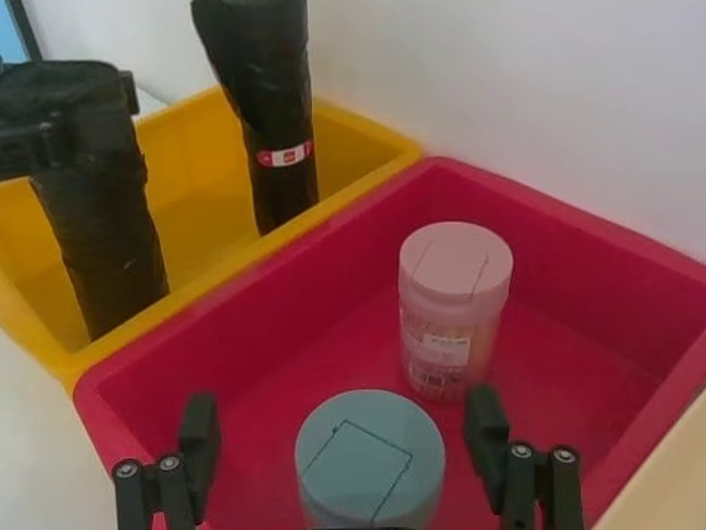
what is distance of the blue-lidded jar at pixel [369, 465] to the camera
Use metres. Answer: Around 0.185 metres
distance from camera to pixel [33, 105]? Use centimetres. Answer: Around 21.8 centimetres
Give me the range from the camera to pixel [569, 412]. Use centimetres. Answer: Around 29.0 centimetres
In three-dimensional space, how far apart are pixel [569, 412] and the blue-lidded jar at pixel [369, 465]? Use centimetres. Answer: Around 14.6 centimetres
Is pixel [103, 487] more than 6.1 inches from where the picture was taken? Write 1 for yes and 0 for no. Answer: 1
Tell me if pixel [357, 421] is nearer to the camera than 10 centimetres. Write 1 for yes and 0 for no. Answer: 0
